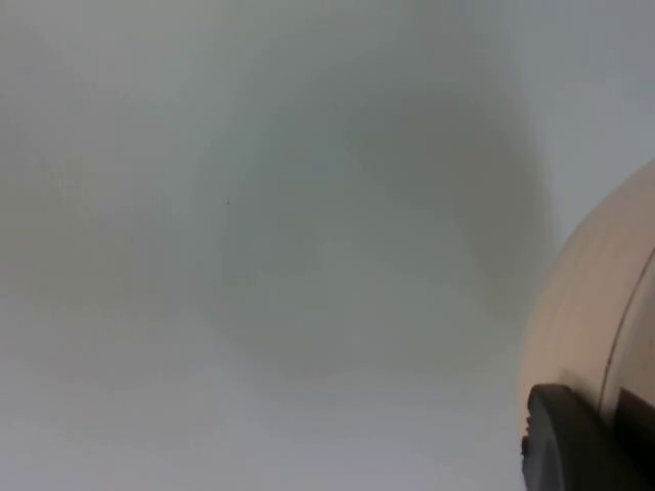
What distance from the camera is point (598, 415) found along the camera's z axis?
10.4cm

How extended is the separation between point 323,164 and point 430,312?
73 millimetres

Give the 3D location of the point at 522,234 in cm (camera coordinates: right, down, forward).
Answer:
(8.0, -0.9, 26.4)

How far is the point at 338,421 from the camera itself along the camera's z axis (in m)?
0.244

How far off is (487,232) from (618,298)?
157mm

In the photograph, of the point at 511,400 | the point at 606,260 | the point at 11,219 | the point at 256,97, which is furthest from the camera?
the point at 511,400

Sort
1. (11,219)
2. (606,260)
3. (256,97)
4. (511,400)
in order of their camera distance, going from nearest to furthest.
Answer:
1. (606,260)
2. (11,219)
3. (256,97)
4. (511,400)

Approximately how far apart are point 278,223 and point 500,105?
4.18 inches

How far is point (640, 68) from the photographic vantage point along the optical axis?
0.281 metres

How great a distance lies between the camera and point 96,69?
216 mm

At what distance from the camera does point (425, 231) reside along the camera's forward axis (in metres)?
0.250

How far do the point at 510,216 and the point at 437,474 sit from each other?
0.110 metres

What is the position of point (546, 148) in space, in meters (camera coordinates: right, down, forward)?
(0.091, -0.046, 0.268)

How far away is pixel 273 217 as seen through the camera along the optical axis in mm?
234

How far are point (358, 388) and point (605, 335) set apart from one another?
15.3 centimetres

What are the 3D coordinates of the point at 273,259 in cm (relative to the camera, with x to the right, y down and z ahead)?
(-2.2, 0.1, 23.5)

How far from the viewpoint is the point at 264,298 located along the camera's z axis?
23.4cm

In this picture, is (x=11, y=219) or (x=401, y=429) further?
(x=401, y=429)

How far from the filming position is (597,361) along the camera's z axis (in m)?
0.103

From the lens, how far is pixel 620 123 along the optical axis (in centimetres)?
27.8

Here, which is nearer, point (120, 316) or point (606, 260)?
point (606, 260)

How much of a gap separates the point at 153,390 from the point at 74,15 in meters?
0.131
